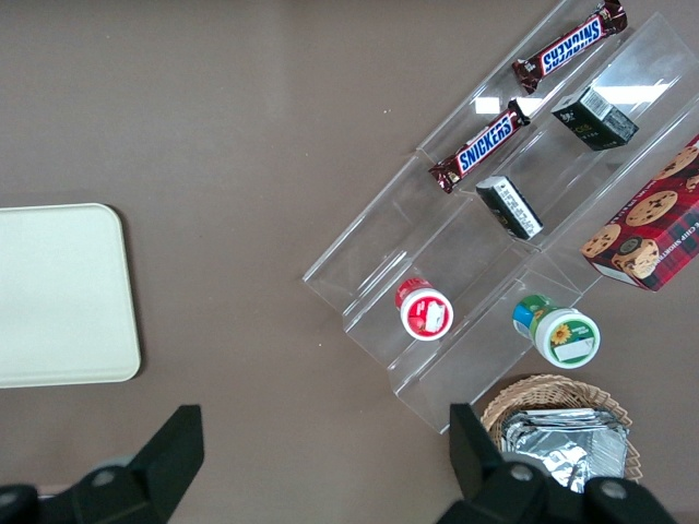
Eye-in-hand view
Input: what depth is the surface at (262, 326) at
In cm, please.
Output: 62 centimetres
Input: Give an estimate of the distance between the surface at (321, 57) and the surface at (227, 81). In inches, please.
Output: 5 inches
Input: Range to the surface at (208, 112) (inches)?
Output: 23 inches
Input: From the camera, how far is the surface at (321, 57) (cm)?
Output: 57 centimetres
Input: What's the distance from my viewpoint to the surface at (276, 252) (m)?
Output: 0.61 metres
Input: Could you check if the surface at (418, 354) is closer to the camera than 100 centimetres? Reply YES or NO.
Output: YES
